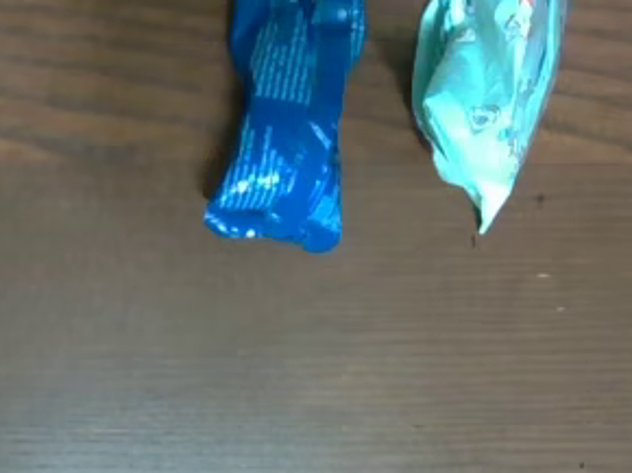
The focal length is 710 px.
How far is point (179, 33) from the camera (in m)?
0.300
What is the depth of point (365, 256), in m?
0.316
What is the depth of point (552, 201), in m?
0.328
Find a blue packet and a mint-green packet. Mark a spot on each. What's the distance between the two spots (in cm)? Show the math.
Blue packet: at (299, 27), depth ≈ 27.8 cm
Mint-green packet: at (497, 9), depth ≈ 28.2 cm
Offset across the image ≈ 8.0 cm
Depth offset = 28.2 − 27.8 = 0.4 cm
Straight-line distance = √(offset across the image² + depth offset²) = √(8.0² + 0.4²) = 8.0 cm
